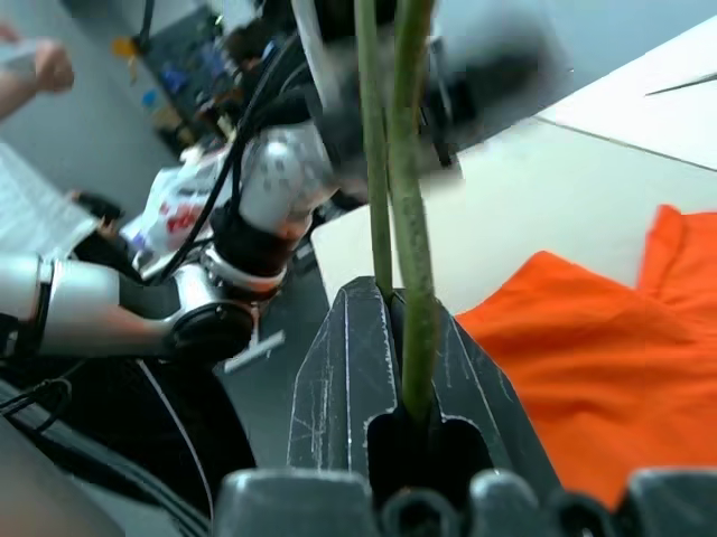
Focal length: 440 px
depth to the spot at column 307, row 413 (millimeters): 61
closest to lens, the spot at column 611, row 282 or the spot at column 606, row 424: spot at column 606, row 424
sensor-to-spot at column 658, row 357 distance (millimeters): 268
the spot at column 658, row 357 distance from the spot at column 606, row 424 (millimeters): 56
